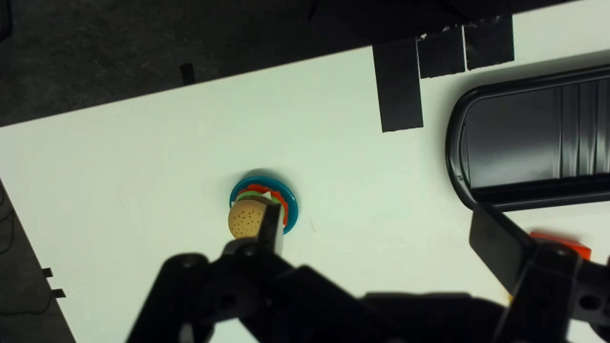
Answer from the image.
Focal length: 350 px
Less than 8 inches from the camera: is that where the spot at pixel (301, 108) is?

no

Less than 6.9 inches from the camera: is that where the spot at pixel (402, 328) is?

yes

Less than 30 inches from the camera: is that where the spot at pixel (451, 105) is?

yes

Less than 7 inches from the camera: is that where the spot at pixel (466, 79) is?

no

